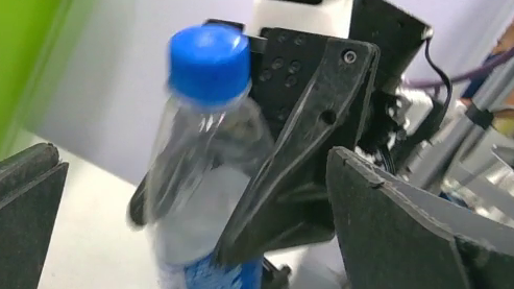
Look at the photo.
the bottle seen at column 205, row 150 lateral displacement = right 0.4 cm
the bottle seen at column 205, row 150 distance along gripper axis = 1.4 cm
